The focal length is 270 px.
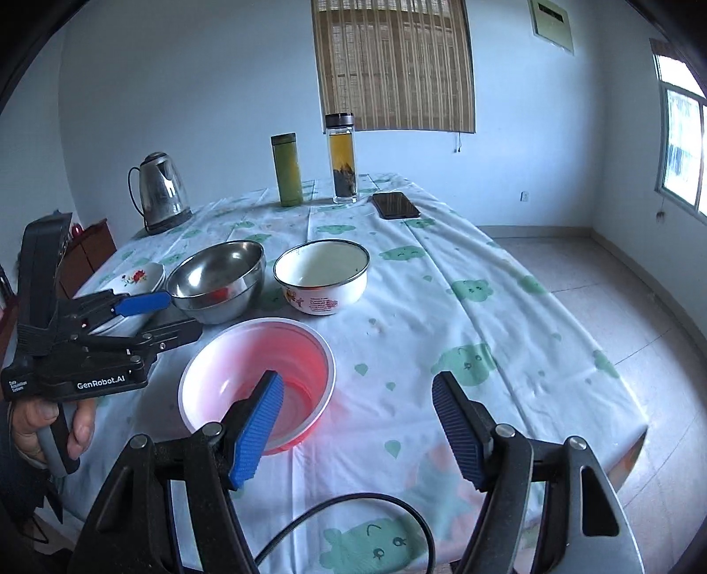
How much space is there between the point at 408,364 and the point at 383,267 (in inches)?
6.48

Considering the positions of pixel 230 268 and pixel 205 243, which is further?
pixel 205 243

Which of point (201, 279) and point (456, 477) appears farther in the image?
point (201, 279)

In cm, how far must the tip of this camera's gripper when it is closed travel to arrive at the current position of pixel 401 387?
9.8

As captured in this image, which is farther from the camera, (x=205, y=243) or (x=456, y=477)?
(x=205, y=243)

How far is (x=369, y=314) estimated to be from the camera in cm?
29.0

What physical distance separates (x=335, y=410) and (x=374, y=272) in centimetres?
20.2

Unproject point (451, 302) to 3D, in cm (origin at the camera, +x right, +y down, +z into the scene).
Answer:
(10.7, -0.2, 29.4)

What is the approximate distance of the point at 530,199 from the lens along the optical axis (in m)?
2.023

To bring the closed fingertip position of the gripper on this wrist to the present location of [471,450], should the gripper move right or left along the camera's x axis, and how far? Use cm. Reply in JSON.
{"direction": "right", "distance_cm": 3.5}

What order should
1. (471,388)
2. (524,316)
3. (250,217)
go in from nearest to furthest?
(471,388) < (524,316) < (250,217)

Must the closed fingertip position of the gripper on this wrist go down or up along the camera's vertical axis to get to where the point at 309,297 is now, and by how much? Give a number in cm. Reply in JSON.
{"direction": "up", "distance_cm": 4.3}

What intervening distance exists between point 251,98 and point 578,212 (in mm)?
3239

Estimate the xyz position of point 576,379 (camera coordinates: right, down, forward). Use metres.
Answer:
(0.212, 0.073, 0.189)

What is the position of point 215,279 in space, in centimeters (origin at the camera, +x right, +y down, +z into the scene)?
(-18.3, -3.2, 32.1)

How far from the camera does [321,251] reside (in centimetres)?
33.3

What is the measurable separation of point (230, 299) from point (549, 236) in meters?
3.005

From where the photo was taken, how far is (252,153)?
5.350 feet

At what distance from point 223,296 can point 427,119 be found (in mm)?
2043

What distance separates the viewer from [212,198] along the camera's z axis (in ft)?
5.829

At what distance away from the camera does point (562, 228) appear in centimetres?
219.7

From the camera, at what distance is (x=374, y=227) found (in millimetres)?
477

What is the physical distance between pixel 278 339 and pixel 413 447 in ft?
0.438

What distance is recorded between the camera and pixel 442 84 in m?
1.440

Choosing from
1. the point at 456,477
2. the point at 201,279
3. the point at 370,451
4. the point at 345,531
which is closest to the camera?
the point at 345,531

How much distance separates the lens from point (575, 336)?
229mm

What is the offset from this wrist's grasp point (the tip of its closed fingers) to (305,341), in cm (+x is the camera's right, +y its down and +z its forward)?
(-3.9, -0.8, 7.1)
